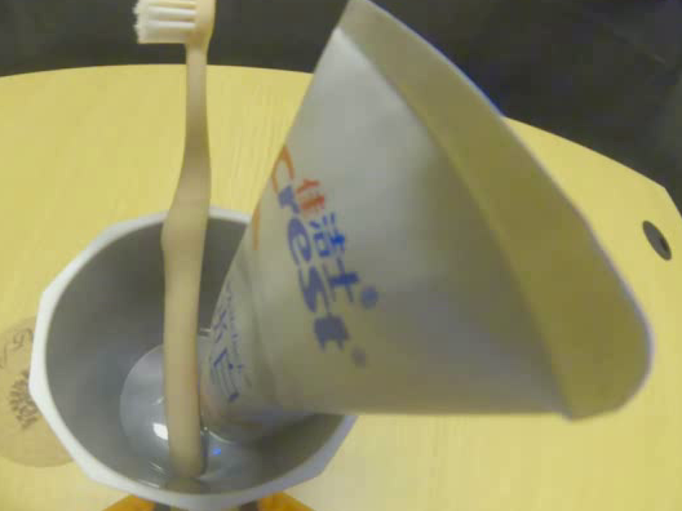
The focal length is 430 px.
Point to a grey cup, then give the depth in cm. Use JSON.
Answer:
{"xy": [97, 327], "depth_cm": 10.4}

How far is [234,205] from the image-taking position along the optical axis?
10.95 inches

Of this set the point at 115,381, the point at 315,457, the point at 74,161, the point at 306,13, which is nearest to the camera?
the point at 315,457

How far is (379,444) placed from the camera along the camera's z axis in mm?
200

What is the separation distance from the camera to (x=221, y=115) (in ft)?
1.120

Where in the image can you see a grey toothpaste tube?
(407, 263)

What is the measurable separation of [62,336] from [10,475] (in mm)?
150

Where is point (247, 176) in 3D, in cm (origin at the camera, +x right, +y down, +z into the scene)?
(-6.6, -6.8, 29.9)

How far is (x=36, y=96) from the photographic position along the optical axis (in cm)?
32.7

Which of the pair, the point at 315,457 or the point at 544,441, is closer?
the point at 315,457

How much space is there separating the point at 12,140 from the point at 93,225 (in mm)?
167

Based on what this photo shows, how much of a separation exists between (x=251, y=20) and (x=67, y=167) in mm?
325

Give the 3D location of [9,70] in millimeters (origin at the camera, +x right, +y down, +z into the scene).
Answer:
(-423, -332, 395)

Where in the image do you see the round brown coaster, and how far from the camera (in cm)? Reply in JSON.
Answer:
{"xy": [0, 394], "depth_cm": 15.7}

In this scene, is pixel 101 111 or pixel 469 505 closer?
pixel 469 505

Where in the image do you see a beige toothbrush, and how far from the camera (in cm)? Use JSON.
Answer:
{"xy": [187, 225], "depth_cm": 10.2}

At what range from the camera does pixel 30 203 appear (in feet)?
0.787

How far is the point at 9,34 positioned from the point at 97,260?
56.5 cm

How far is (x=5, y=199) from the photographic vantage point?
0.237 meters

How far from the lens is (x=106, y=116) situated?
1.039ft

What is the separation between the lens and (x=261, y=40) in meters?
0.462
